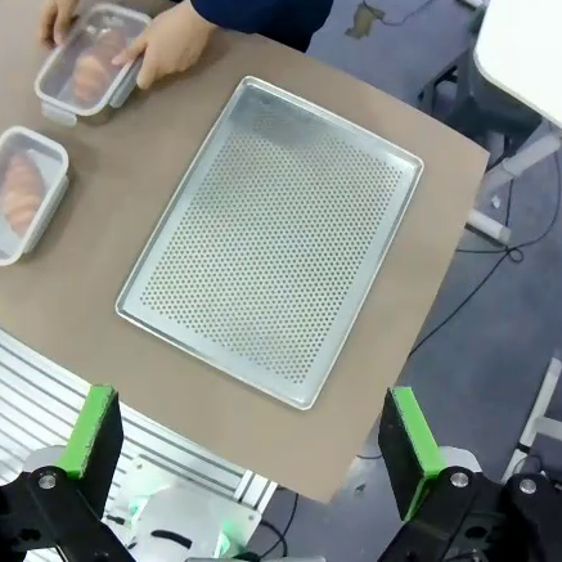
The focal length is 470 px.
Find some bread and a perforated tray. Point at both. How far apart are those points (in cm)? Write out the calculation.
Bread: at (22, 194), depth ≈ 63.8 cm
Perforated tray: at (253, 273), depth ≈ 65.0 cm
Gap across the image ≈ 36.7 cm
Depth gap = 65.0 - 63.8 = 1.2 cm
Distance = √(gap across the image² + depth gap²) = √(36.7² + 1.2²) = 36.7 cm
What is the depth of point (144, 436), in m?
0.750
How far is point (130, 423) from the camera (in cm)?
75.1
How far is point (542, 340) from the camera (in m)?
1.518
